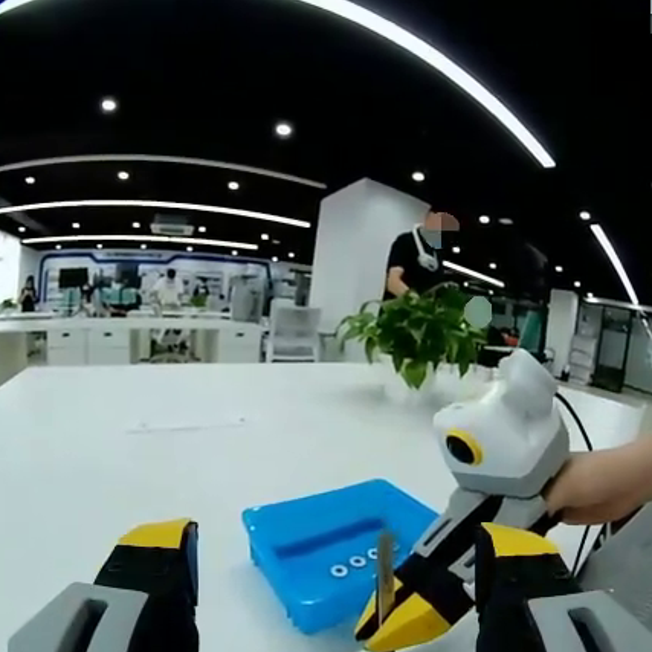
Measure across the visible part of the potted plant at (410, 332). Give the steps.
Physical size ~ 23.4 cm
Edge pixels: (395, 299), (433, 383)
Size in the image = sqrt((433 - 395)**2 + (383 - 299)**2) = 92 px
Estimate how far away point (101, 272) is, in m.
4.177
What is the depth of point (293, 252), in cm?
513.0
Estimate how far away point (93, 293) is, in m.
4.046
